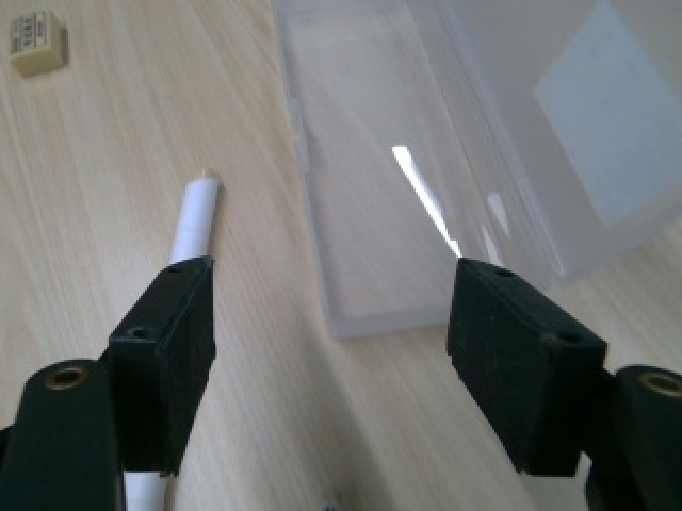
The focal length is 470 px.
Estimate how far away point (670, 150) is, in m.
0.106
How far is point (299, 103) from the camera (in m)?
0.210
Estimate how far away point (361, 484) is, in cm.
14.0
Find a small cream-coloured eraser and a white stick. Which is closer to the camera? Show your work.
Small cream-coloured eraser: pixel (37, 45), depth ≈ 22.7 cm
White stick: pixel (145, 484), depth ≈ 14.2 cm
Compare the depths: 14.2 < 22.7
Closer: white stick
